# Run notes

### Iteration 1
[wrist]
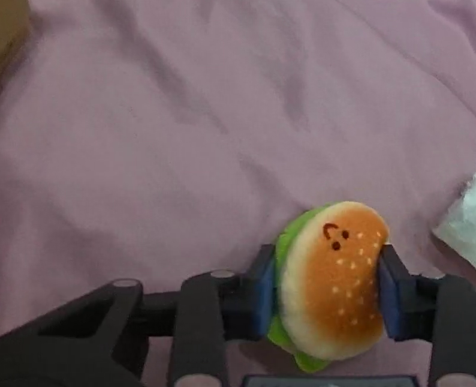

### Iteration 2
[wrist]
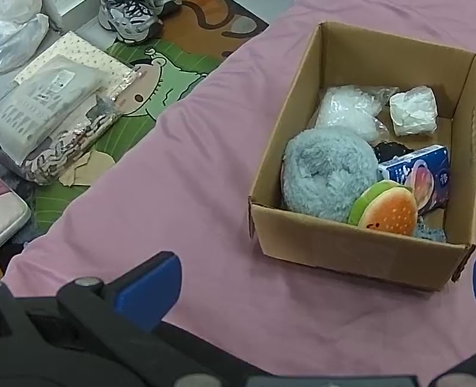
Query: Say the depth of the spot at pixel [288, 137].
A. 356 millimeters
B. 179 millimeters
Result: A. 356 millimeters
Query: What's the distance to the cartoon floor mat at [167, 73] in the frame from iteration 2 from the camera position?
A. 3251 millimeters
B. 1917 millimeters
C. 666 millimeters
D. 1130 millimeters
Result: D. 1130 millimeters
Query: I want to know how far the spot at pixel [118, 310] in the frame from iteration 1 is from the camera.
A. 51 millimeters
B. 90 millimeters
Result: B. 90 millimeters
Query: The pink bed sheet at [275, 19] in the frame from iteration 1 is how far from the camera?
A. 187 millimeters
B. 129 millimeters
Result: A. 187 millimeters
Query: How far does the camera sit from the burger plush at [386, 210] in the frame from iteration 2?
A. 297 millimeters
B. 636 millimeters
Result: A. 297 millimeters
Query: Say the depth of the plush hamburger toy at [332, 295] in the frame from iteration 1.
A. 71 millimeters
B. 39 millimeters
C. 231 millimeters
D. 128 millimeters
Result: D. 128 millimeters
